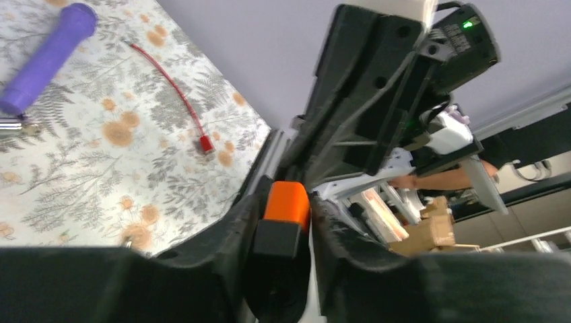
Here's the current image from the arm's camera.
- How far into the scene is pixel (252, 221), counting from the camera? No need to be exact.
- About 12 cm
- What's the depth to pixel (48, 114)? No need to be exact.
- About 40 cm
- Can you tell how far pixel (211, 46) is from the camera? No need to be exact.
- About 76 cm
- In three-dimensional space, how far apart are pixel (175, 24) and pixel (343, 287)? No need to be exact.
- About 79 cm
